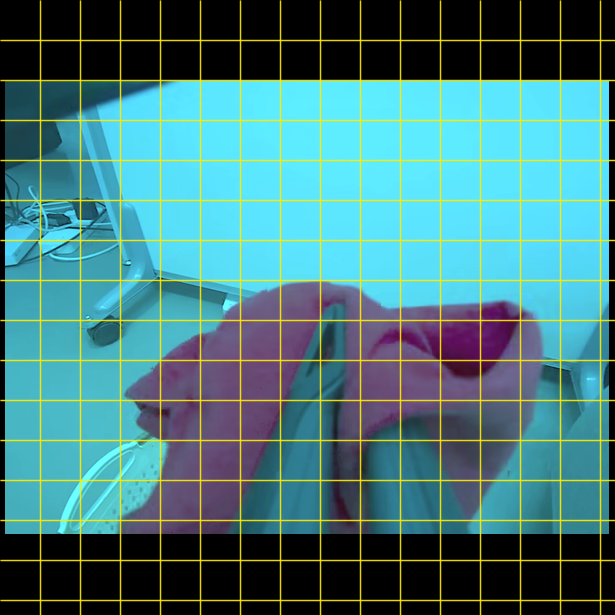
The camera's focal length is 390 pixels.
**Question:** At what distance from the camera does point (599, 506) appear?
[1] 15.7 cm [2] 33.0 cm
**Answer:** [2] 33.0 cm

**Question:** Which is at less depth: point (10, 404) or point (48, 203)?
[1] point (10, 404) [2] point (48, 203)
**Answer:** [1] point (10, 404)

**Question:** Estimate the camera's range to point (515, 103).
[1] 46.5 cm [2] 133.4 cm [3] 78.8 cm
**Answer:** [1] 46.5 cm

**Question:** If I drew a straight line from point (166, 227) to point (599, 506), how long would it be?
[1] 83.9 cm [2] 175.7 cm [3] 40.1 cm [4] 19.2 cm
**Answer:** [1] 83.9 cm

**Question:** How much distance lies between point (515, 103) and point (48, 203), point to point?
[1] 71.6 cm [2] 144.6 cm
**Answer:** [2] 144.6 cm

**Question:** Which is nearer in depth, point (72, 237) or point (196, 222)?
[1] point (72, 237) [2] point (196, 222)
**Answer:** [2] point (196, 222)

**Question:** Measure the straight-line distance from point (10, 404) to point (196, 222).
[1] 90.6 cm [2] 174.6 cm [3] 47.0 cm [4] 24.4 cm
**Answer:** [3] 47.0 cm

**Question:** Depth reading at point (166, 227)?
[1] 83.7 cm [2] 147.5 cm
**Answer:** [1] 83.7 cm

